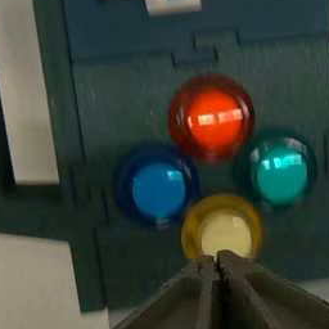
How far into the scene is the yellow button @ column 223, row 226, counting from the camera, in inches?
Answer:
That's 8.4 in.
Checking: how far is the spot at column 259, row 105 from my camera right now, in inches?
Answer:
The camera is 8.4 in from the spot at column 259, row 105.
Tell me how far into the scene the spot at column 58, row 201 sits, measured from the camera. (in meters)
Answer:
The spot at column 58, row 201 sits about 0.216 m away.
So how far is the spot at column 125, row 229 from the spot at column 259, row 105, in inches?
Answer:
Straight line: 2.8 in.
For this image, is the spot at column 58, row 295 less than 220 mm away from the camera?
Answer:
nope
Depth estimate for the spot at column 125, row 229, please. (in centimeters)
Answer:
I'd estimate 21.9 cm.
